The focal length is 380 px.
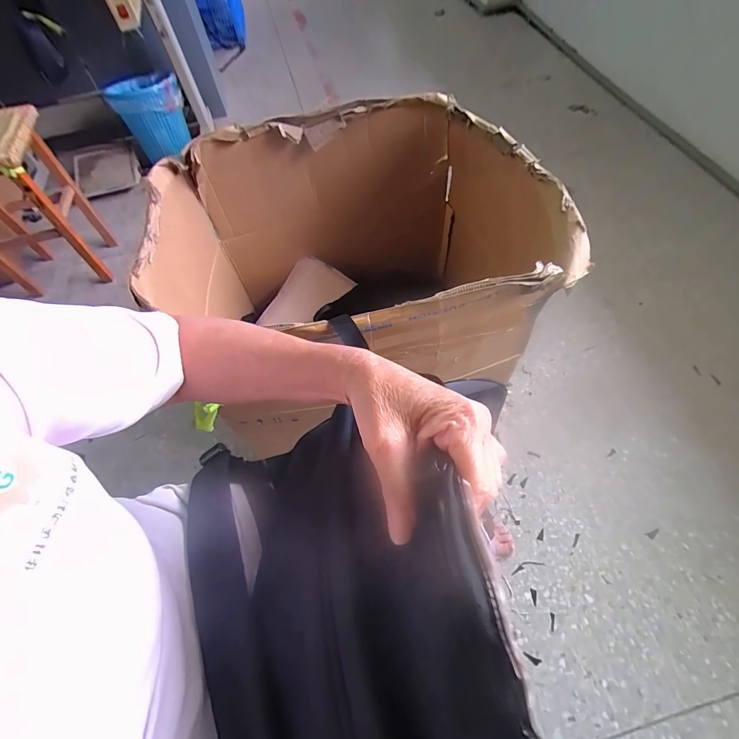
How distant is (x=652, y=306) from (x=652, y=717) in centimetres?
105.5

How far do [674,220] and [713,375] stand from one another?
0.654m

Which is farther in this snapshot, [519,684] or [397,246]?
[397,246]

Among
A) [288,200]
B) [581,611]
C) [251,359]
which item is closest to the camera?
[251,359]

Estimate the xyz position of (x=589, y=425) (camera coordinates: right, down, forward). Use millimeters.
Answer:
(599, 152, 1025)

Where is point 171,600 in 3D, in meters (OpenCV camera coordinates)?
(-0.159, 0.185, 0.302)

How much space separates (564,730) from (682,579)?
40.4 centimetres

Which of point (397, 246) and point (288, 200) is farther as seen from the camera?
point (397, 246)

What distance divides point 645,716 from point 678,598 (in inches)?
9.41

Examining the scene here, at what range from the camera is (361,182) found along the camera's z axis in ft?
3.095

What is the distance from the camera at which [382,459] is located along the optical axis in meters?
0.203

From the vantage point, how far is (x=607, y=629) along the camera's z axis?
791 mm

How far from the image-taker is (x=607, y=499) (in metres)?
0.921

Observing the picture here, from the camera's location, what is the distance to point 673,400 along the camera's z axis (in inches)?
41.41

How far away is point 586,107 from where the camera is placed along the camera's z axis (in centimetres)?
180.0

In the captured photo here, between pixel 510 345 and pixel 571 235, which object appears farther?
pixel 510 345

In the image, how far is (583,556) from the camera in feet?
2.817

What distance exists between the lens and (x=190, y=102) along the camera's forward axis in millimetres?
1935

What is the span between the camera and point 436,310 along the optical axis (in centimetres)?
50.4

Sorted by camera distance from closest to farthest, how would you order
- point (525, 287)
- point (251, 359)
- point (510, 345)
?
point (251, 359) < point (525, 287) < point (510, 345)

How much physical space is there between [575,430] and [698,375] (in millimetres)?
417

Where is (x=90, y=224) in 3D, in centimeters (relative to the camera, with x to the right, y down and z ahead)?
(-114.0, -59.2, 154.0)

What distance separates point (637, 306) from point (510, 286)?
0.970 metres
